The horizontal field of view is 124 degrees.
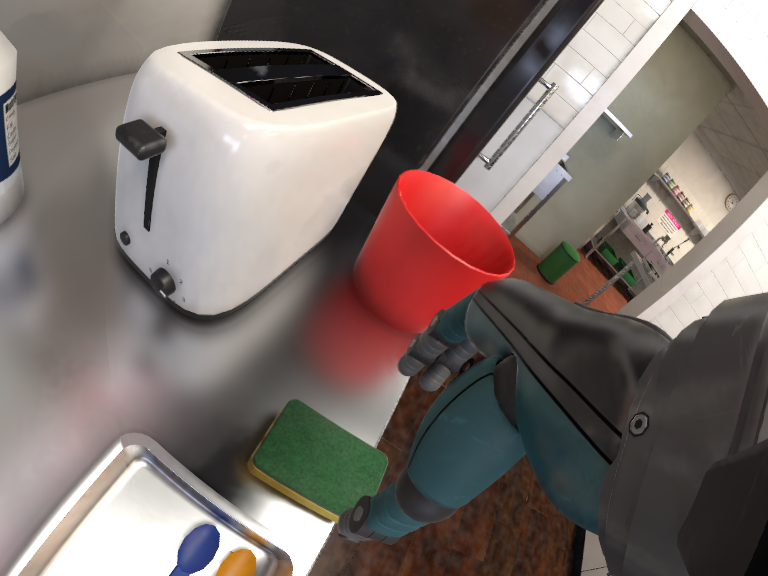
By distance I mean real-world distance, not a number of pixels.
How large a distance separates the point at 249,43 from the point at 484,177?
56.28 inches

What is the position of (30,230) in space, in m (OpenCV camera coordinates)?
(-0.351, -0.057, 0.224)

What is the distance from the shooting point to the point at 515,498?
1405 millimetres

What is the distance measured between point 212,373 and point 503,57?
0.556 meters

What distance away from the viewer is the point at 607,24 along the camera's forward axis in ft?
3.122

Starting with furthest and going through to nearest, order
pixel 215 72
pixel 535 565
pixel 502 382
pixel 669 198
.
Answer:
1. pixel 669 198
2. pixel 535 565
3. pixel 215 72
4. pixel 502 382

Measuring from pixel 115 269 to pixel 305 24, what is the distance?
50.6cm

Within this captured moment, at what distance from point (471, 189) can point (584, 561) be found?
6.360ft

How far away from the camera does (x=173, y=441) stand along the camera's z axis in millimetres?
214

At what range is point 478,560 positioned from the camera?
1.116 meters

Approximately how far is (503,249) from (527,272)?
2.809 m

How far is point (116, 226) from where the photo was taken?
0.255 metres

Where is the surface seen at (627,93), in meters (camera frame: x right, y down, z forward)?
(2.094, -1.673, 2.226)

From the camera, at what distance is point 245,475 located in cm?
22.9

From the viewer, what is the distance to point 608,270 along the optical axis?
4.927 meters

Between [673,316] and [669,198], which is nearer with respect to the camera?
[673,316]

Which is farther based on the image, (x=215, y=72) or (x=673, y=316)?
(x=673, y=316)

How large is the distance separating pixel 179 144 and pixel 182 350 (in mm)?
168

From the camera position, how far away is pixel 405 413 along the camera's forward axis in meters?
1.433

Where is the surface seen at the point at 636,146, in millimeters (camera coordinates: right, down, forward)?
(2248, -1260, 2428)

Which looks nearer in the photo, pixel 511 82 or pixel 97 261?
pixel 97 261

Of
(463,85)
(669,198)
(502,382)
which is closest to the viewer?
(502,382)

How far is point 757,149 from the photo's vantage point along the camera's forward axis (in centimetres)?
201.5
